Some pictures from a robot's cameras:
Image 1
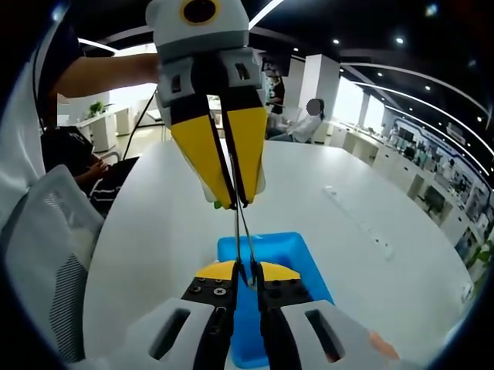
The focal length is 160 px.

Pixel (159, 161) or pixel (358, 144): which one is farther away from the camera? pixel (358, 144)
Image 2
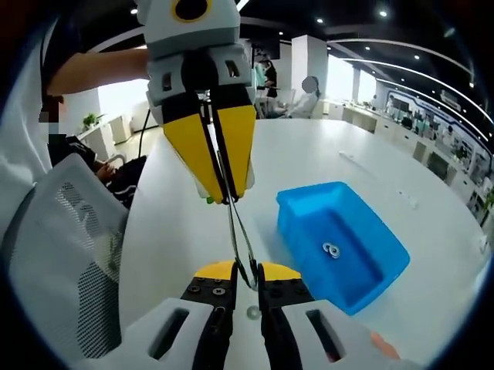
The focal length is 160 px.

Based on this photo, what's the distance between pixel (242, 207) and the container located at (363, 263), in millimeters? 204 millimetres
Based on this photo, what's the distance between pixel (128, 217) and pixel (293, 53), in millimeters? 4698 millimetres
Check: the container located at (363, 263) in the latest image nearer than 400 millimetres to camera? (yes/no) yes
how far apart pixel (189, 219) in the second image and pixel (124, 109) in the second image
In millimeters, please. 4483 millimetres
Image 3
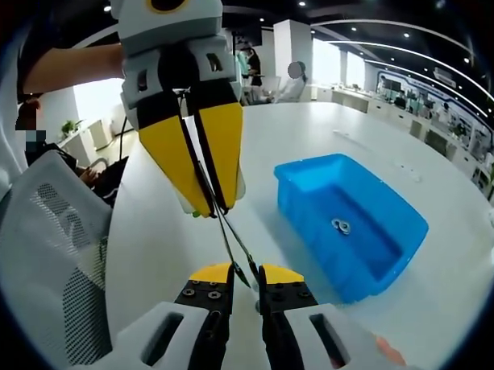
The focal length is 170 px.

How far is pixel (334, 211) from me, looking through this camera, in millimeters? 199 millimetres
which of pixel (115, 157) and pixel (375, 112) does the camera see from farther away pixel (115, 157)
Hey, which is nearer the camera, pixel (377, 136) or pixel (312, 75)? pixel (377, 136)
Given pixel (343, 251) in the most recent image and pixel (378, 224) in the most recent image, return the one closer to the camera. pixel (343, 251) in the most recent image
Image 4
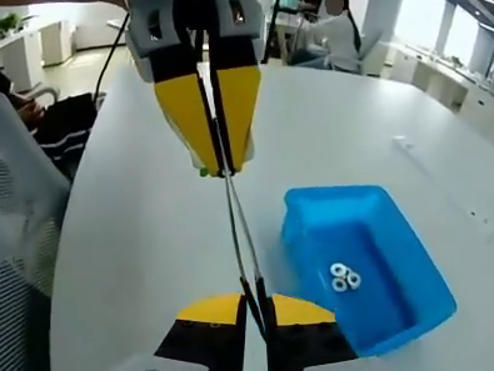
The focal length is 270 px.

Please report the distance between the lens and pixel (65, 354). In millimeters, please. 141 millimetres
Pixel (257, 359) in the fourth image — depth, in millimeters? 174 millimetres
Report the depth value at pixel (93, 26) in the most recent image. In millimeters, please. 3095 millimetres
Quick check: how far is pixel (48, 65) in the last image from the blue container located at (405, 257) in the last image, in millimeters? 4441 millimetres
